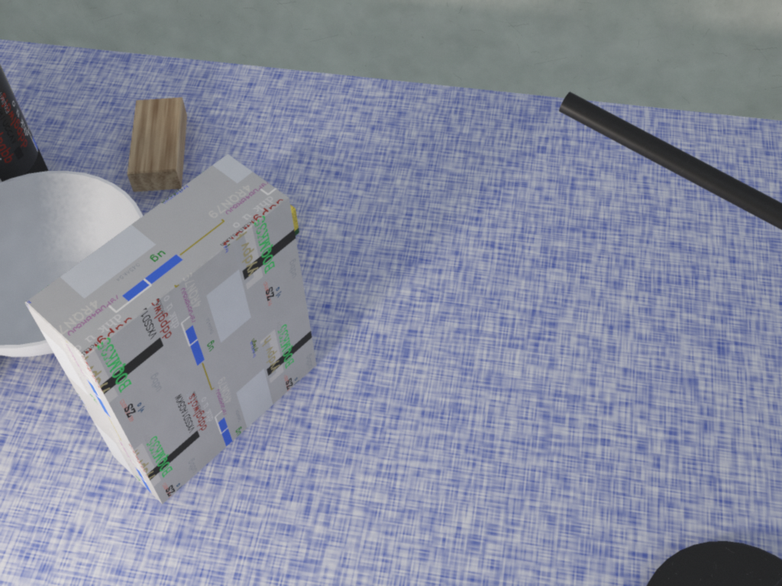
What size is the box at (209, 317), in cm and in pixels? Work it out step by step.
Actual span ≈ 18.1 cm
Edge pixels: (86, 408), (298, 253)
Apparent span = √((298 - 86)² + (408 - 253)²) = 263 px
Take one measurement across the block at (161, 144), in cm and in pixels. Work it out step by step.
Actual span ≈ 5.0 cm
Edge pixels: (131, 142), (184, 146)
Apparent span = √((184 - 131)² + (146 - 142)²) = 53 px
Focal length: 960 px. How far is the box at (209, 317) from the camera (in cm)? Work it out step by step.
Distance = focal length × actual span / apparent span = 960 × 18.1 / 263 = 66.1 cm
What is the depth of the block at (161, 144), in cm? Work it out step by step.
Distance = focal length × actual span / apparent span = 960 × 5.0 / 53 = 90.6 cm
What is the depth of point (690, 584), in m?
0.671
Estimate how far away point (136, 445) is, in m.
0.654
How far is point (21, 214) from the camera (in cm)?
86.2
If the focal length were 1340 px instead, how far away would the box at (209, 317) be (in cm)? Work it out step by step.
Distance = focal length × actual span / apparent span = 1340 × 18.1 / 263 = 92.2 cm
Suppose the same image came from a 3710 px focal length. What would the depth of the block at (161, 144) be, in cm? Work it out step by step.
Distance = focal length × actual span / apparent span = 3710 × 5.0 / 53 = 350.0 cm
